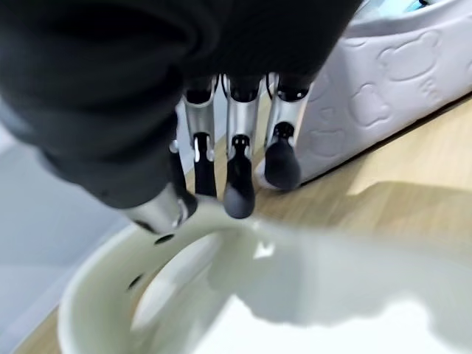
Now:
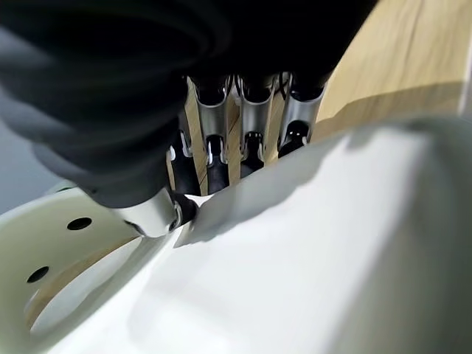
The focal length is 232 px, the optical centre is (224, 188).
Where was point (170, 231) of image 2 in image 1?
on the gripper
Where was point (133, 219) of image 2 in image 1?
on the gripper
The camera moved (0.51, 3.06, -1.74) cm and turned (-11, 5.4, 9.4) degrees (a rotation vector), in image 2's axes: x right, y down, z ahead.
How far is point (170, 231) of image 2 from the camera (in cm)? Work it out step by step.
In image 1: it moves with the camera, so can't triangulate
Depth by eye ~ 10.5 cm
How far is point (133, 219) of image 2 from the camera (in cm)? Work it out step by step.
In image 1: it moves with the camera, so can't triangulate
Depth by eye ~ 8.7 cm
